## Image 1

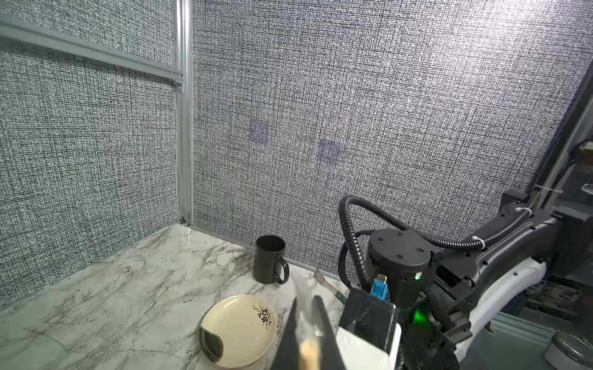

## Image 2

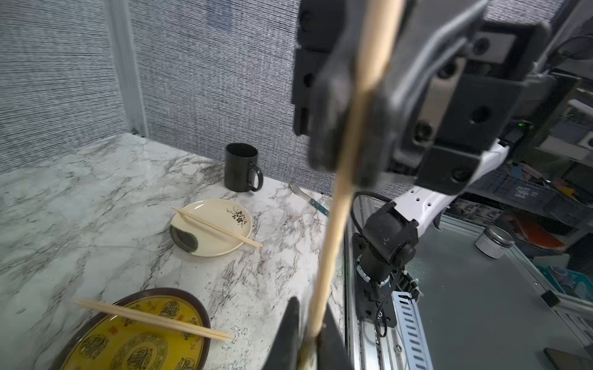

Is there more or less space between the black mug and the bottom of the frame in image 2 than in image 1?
more

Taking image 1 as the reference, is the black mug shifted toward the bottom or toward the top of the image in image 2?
toward the top

